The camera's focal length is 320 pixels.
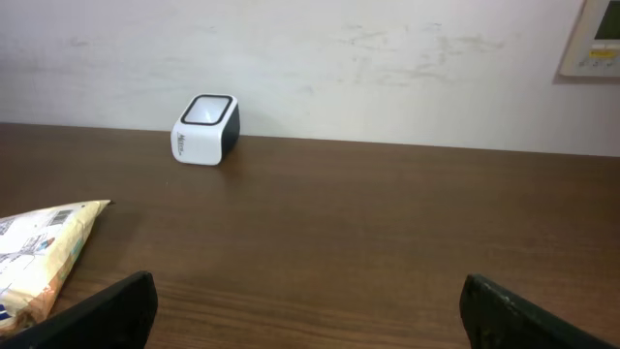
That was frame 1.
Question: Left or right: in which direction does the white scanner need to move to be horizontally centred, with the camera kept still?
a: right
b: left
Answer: a

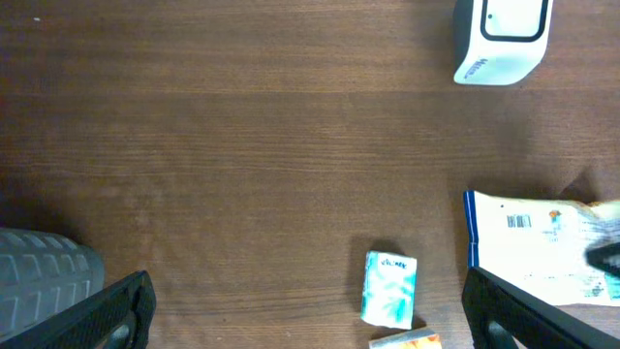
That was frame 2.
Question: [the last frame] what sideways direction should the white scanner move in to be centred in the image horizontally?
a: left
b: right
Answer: a

